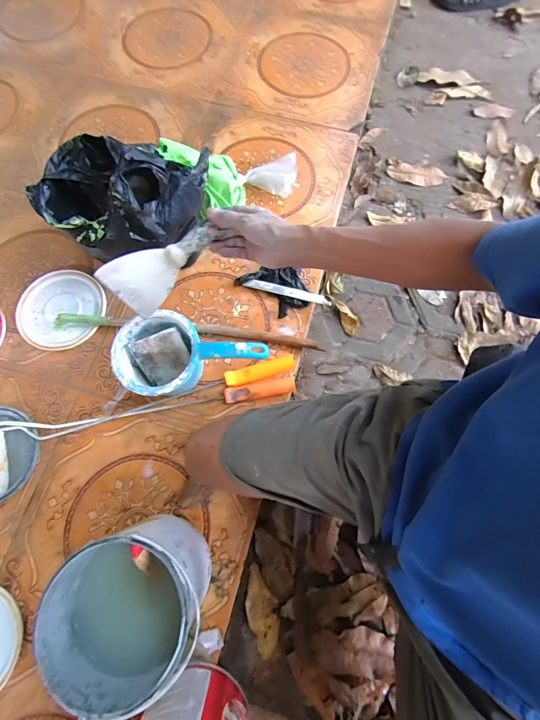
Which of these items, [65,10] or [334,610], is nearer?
[334,610]

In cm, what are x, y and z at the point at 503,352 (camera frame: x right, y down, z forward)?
(27.6, -0.9, 38.5)

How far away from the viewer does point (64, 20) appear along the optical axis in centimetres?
98.0

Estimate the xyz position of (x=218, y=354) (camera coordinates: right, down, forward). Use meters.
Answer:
(-0.086, -0.009, 0.541)

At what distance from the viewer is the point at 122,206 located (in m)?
0.526

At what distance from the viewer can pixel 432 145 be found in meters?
0.840

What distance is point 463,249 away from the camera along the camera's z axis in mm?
350

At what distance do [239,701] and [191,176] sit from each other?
2.805 feet

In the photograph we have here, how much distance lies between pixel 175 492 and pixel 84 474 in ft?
0.570

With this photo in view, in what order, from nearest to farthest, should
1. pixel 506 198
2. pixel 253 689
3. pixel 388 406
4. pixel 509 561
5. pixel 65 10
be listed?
1. pixel 509 561
2. pixel 388 406
3. pixel 253 689
4. pixel 506 198
5. pixel 65 10

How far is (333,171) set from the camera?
79.4cm

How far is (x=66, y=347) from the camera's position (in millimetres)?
675

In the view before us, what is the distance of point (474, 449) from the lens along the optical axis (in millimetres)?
290

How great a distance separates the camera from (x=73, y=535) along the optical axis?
57.7cm

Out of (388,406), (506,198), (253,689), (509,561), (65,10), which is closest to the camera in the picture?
(509,561)

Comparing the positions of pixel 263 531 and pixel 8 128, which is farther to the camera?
pixel 8 128

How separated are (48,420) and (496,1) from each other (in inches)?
66.09

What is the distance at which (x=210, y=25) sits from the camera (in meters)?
0.958

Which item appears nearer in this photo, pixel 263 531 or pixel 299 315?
pixel 263 531

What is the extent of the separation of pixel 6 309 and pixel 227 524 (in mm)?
642

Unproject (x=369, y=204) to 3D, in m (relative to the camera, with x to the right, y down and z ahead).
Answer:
(0.245, -0.382, 0.802)

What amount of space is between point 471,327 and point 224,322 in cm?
53.5

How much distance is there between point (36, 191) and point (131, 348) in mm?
297
